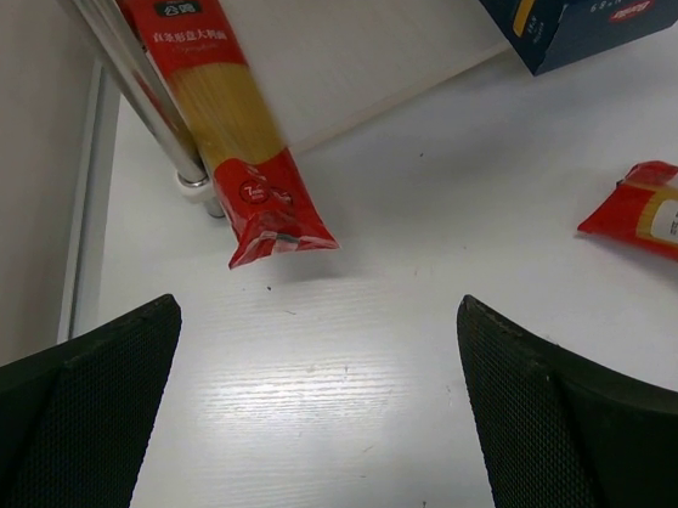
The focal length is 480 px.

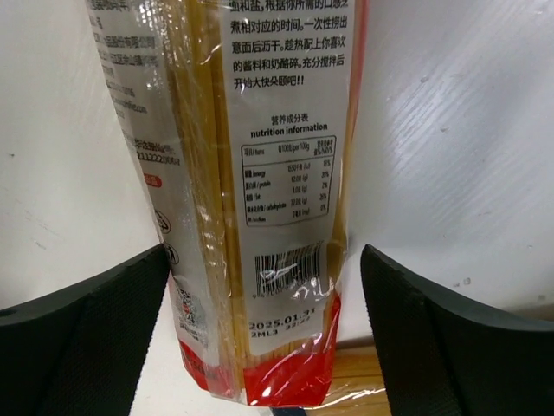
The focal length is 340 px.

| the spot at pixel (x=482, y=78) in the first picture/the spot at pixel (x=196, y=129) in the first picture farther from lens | spot at pixel (x=482, y=78) in the first picture |
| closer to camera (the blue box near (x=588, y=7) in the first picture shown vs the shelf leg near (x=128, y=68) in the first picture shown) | shelf leg |
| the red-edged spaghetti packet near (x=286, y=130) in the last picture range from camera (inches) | 4 |
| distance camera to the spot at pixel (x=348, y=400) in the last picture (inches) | 8 |
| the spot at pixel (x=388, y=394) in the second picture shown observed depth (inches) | 4 |
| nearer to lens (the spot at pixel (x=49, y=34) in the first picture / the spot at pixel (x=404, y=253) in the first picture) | spot at pixel (x=404, y=253) in the first picture |
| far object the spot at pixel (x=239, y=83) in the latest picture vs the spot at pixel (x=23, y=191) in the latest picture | spot at pixel (x=23, y=191) in the latest picture |
